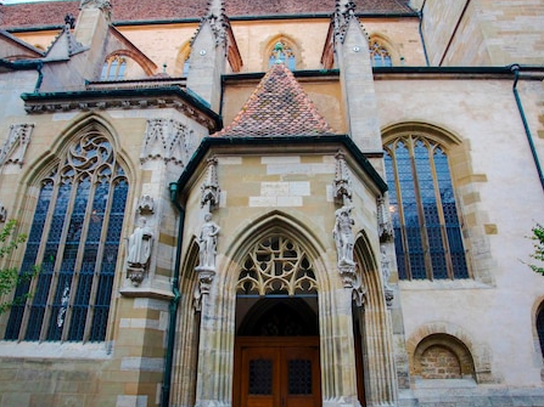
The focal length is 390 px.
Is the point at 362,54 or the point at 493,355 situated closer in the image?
the point at 493,355

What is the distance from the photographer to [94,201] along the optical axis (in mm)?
8848

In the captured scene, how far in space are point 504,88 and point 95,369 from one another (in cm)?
1398

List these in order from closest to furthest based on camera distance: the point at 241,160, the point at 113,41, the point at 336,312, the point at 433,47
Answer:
the point at 336,312, the point at 241,160, the point at 113,41, the point at 433,47

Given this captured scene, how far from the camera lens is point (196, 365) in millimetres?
7439

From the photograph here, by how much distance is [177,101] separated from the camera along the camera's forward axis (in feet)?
30.7

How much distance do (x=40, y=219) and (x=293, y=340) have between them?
6267 mm

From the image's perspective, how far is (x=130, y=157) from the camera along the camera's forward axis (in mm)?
8848

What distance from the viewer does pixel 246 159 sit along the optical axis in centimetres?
734

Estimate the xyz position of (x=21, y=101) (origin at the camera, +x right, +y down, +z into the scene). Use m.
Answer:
(-6.23, -2.53, 9.82)

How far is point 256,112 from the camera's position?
849cm

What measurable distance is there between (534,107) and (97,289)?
13601mm

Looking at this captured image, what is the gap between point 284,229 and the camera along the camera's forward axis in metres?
6.78

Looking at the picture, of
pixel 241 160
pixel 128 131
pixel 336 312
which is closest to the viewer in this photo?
pixel 336 312

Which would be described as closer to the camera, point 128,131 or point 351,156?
point 351,156

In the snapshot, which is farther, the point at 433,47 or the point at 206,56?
the point at 433,47

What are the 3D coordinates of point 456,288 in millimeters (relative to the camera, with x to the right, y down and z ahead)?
(4849, 2234, 9937)

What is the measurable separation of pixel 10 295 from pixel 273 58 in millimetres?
16480

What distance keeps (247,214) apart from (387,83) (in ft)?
27.3

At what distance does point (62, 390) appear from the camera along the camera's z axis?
687cm

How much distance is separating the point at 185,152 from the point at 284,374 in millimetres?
5440

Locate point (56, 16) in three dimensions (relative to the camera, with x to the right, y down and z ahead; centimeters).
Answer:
(-1260, -1096, 2328)

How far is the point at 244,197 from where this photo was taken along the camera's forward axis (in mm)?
6957
